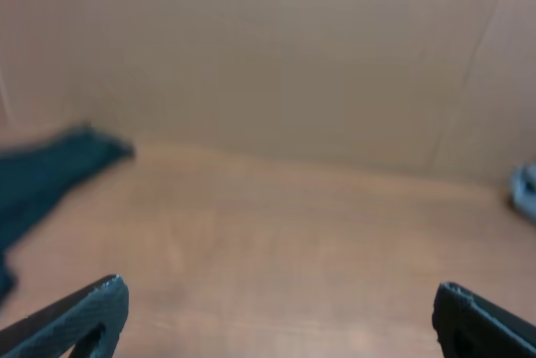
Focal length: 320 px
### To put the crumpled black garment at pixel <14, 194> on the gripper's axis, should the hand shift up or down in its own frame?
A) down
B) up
A) down

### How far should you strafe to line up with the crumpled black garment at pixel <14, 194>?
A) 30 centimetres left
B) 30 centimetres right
A) 30 centimetres left

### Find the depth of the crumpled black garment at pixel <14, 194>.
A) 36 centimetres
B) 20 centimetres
A) 36 centimetres

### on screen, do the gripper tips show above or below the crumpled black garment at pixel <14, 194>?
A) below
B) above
A) below

